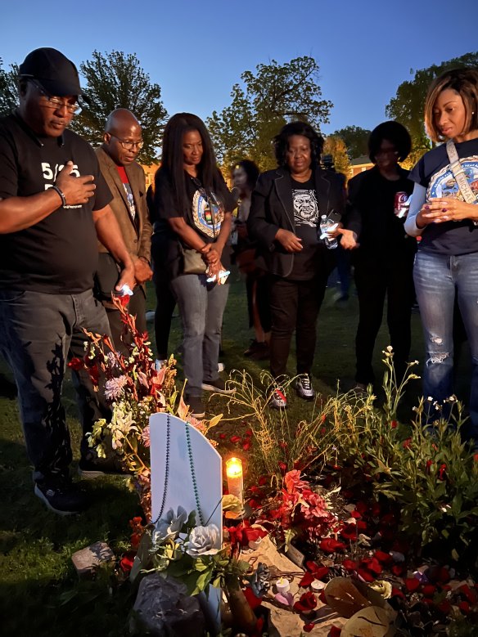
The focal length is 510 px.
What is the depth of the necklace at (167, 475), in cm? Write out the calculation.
Opposite edges: (150, 418), (161, 518)
Physical span ≈ 31.9 cm
Apparent span = √((161 − 150)² + (518 − 418)²) = 101 px
Distance from the camera = focal length × physical span / apparent span = 510 × 31.9 / 101 = 161.1 cm
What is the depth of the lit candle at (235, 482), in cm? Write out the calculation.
Opposite edges: (236, 457), (240, 501)
Physical span ≈ 18.2 cm
Apparent span = √((240 − 236)² + (501 − 457)²) = 44 px
Distance from the camera = focal length × physical span / apparent span = 510 × 18.2 / 44 = 211.0 cm
